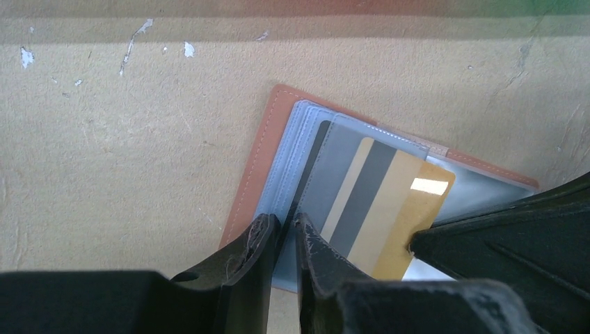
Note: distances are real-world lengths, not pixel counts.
| est. distance the point at (325, 154) to the point at (30, 74) | 5.6 inches. |
| the point at (30, 74) range from camera | 5.4 inches. |
| est. distance the point at (469, 266) to the point at (37, 65) | 8.8 inches. |
| sensor-to-point at (469, 266) distance | 5.6 inches. |
| the point at (37, 65) depth from viewpoint | 5.4 inches. |
| the point at (325, 154) distance from lens | 5.9 inches. |
